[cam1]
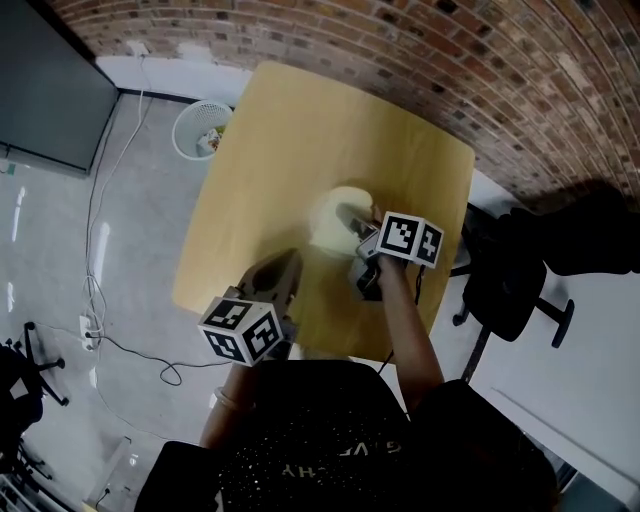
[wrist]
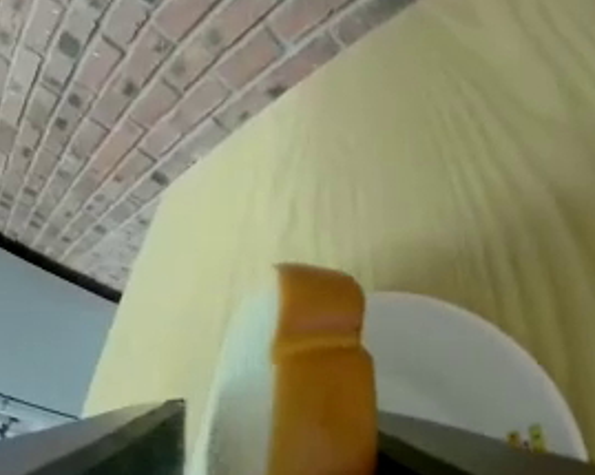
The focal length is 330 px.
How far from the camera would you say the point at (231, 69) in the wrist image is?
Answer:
Approximately 513 millimeters.
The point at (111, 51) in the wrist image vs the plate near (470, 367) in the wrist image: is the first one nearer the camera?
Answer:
No.
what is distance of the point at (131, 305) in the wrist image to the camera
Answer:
Approximately 357 millimeters.
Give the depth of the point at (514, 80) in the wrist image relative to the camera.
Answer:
Approximately 157 millimeters.
